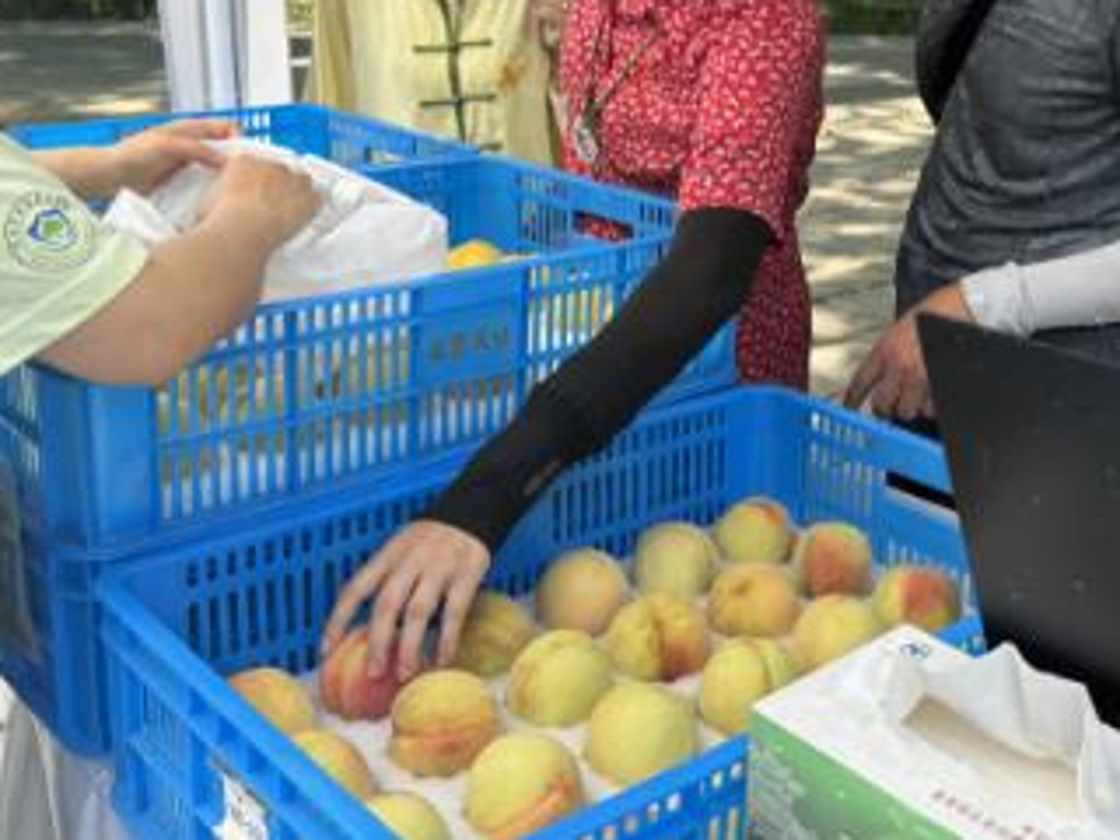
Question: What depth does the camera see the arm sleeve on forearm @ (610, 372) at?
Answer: 1.56 meters

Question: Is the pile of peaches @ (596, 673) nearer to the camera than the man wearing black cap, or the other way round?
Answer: the pile of peaches

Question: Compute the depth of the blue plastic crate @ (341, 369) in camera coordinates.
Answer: 1.55 meters

